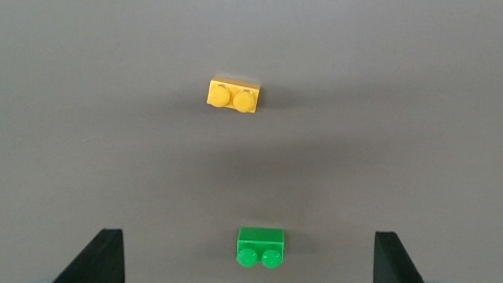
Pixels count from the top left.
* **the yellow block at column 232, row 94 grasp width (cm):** 3.6
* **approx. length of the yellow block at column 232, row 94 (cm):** 6.1
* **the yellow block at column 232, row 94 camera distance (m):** 0.532
